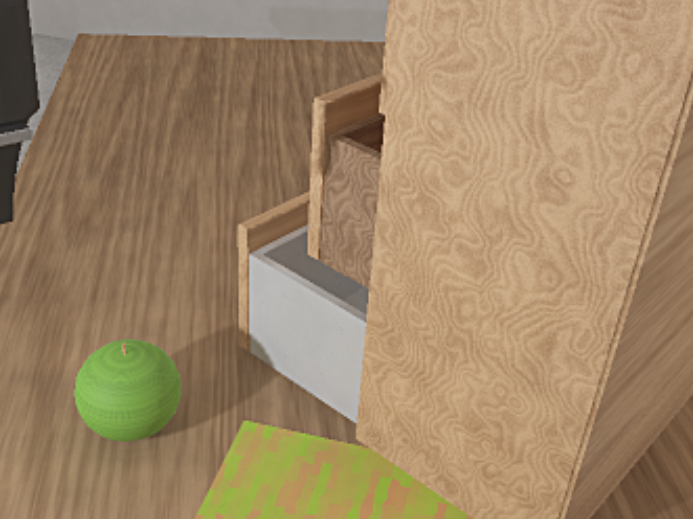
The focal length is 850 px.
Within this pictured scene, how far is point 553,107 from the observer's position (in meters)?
0.472

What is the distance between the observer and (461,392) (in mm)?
612

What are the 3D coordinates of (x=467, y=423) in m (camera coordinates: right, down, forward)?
(0.089, 0.121, 0.621)

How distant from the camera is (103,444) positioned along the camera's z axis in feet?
2.303

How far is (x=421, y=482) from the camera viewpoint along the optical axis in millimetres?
685

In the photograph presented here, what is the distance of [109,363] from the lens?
0.672 meters

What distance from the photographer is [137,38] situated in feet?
4.871

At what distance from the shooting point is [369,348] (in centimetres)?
66.4

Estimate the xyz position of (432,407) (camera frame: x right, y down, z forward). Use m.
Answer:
(0.065, 0.112, 0.641)

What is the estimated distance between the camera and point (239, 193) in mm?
1060

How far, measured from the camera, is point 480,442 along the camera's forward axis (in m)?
0.620
